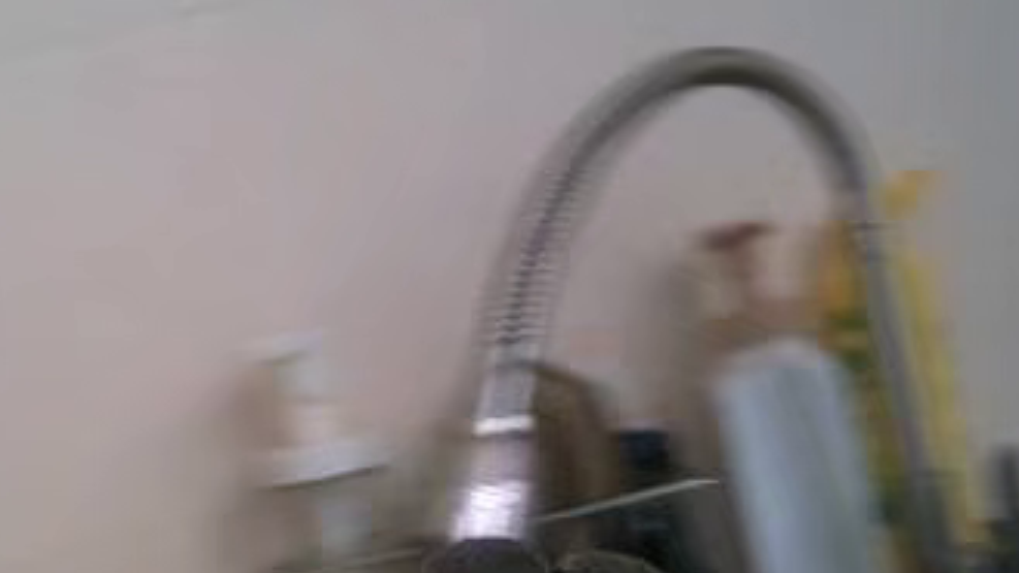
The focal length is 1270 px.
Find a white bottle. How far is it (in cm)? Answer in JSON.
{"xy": [785, 404], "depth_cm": 54.1}
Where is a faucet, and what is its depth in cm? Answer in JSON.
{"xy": [487, 490], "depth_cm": 34.4}
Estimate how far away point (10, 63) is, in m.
0.56
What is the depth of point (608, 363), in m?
0.60
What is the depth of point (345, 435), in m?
0.58
